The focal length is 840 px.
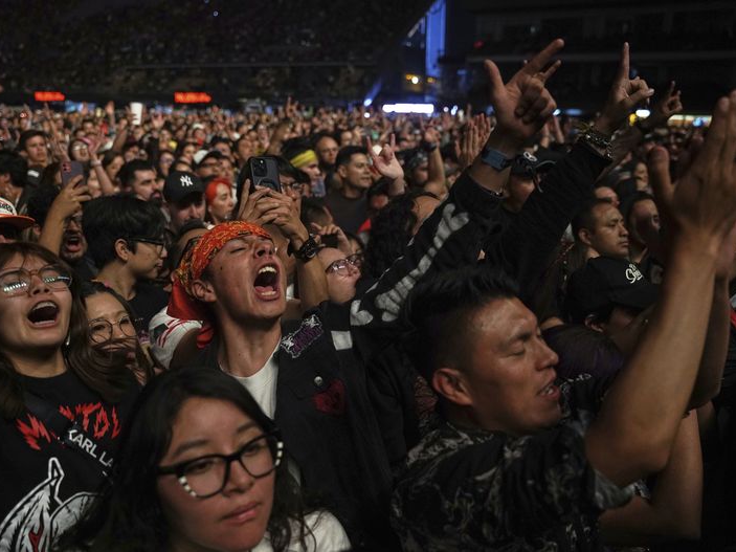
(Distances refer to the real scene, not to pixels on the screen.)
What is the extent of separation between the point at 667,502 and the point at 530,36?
140 feet

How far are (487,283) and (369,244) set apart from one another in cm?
170

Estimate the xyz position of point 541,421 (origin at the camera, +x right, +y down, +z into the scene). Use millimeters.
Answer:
(369, 309, 1788)

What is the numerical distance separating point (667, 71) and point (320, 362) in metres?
39.7

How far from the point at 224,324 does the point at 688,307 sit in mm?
1609

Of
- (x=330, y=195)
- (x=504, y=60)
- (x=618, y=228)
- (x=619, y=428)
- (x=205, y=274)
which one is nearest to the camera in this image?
(x=619, y=428)

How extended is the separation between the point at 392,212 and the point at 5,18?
53788 millimetres

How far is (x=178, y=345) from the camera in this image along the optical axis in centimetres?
307

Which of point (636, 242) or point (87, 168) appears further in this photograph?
point (87, 168)

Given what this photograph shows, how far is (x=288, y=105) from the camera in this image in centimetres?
1515

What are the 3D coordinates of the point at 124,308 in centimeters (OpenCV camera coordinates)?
(-94, 13, 328)

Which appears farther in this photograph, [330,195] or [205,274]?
[330,195]

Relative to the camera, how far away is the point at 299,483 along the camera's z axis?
7.23ft

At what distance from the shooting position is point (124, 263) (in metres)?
4.38

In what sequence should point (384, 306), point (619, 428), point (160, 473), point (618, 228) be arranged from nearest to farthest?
point (619, 428) < point (160, 473) < point (384, 306) < point (618, 228)

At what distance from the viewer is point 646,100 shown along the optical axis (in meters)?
2.72

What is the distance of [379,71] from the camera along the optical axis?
42.9 meters

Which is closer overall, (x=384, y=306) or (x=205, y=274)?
(x=384, y=306)

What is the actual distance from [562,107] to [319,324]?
126 ft

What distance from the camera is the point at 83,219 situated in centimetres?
458

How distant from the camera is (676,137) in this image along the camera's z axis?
18.5 m

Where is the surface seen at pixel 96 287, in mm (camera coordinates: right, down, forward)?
(-1079, 46, 3383)

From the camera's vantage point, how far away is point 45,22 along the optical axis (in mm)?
50439
